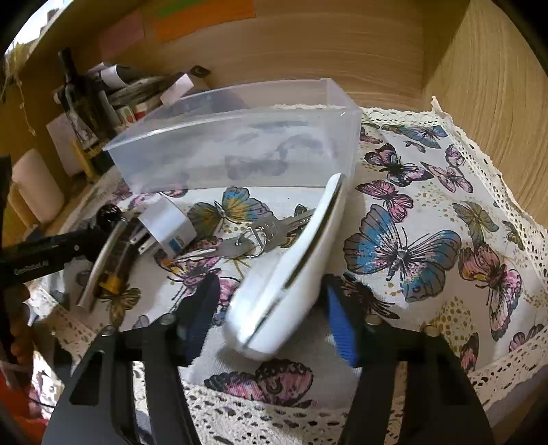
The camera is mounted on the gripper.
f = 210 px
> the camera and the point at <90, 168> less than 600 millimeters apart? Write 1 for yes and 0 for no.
1
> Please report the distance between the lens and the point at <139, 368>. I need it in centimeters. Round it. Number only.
9
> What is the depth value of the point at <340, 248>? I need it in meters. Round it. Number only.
0.14
